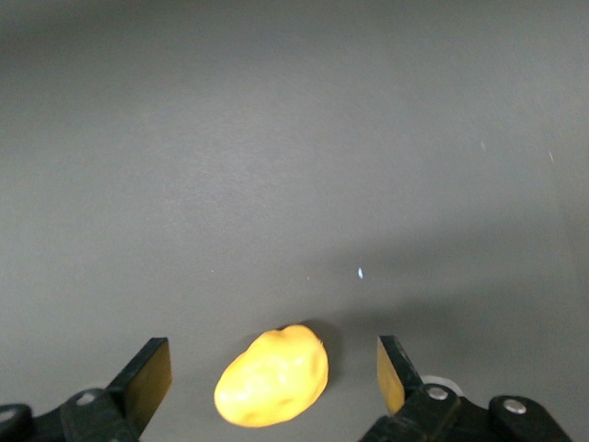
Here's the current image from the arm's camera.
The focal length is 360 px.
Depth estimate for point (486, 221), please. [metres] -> Approximately 0.290 metres.
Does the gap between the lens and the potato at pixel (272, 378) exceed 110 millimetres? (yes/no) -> Yes.
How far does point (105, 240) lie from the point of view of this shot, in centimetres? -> Approximately 32.0 centimetres.
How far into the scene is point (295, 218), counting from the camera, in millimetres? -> Approximately 304 millimetres.
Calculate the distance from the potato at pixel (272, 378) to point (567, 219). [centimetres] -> Approximately 26.2 centimetres.
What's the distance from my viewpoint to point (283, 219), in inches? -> Approximately 12.0 inches.
